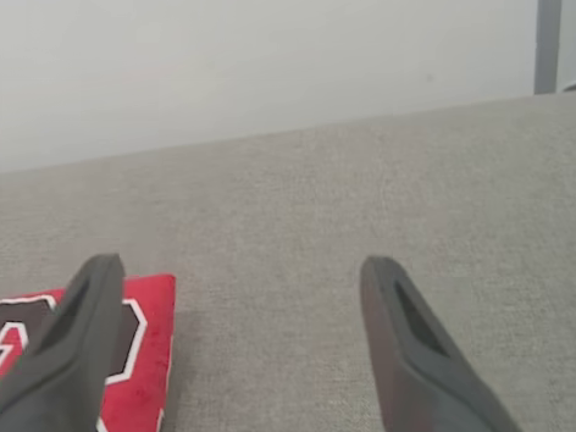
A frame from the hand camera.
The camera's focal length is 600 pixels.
Which is at less depth: pixel (x=526, y=380) or pixel (x=283, y=36)? Answer in JSON.

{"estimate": "pixel (x=526, y=380)"}

Who's farther from the camera here, pixel (x=488, y=424) or pixel (x=232, y=20)? Answer in JSON.

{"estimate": "pixel (x=232, y=20)"}

600 mm: is pixel (x=371, y=190) farther than that from the camera? Answer in JSON.

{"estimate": false}

In terms of distance to the camera, which is greater: pixel (x=15, y=29) or pixel (x=463, y=150)? Answer in JSON.

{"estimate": "pixel (x=15, y=29)"}

Could you tell me how far apart pixel (x=15, y=29) and pixel (x=371, y=190) really are? Measure in millimetres. Answer in JSON.

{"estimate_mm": 453}

